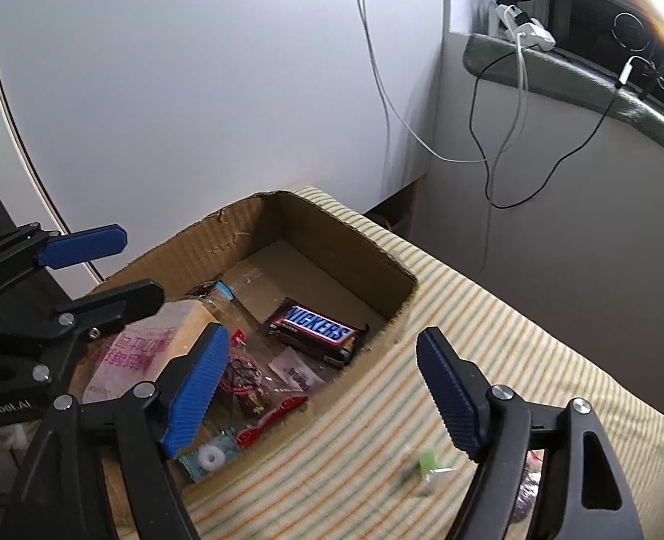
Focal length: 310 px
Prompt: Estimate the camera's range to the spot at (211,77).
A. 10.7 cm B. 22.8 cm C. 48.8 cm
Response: B.

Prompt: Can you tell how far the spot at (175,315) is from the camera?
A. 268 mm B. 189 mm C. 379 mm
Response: B.

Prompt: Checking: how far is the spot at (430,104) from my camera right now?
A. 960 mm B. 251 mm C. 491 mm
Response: C.

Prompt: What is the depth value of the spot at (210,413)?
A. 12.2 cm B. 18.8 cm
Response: B.

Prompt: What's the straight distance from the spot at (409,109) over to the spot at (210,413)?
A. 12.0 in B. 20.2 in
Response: B.

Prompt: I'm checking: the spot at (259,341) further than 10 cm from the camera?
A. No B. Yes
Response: B.

